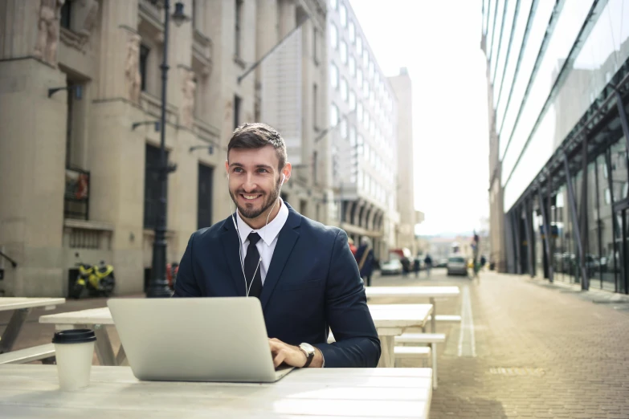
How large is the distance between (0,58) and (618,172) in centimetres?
1486

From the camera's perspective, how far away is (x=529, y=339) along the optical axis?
26.2 ft

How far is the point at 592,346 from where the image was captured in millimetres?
6234

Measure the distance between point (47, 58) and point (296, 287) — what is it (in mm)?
14366

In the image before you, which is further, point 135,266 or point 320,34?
point 320,34

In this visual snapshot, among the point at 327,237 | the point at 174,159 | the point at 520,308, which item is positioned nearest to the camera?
the point at 327,237

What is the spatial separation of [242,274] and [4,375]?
36.9 inches

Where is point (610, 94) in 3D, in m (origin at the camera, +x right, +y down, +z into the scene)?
(5.88, -2.29, 11.15)

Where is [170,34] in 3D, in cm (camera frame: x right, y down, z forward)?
(-576, -700, 2245)

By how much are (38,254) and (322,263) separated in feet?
42.2

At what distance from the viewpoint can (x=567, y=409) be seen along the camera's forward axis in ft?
14.1

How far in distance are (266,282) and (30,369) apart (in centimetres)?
94

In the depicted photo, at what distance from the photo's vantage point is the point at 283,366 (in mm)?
1993

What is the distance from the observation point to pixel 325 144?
44.5m

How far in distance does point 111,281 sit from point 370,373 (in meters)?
16.4

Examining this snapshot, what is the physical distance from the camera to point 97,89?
18.7 m

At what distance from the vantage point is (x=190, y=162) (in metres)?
23.1

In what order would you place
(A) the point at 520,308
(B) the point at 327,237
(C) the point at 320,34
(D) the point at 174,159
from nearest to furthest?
1. (B) the point at 327,237
2. (A) the point at 520,308
3. (D) the point at 174,159
4. (C) the point at 320,34

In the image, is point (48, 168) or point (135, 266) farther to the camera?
point (135, 266)

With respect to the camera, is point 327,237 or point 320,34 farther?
point 320,34

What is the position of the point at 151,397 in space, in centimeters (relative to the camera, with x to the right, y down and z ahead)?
(-47, 54, 162)

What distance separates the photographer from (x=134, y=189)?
18.8 meters

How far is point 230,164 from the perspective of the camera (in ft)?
7.73
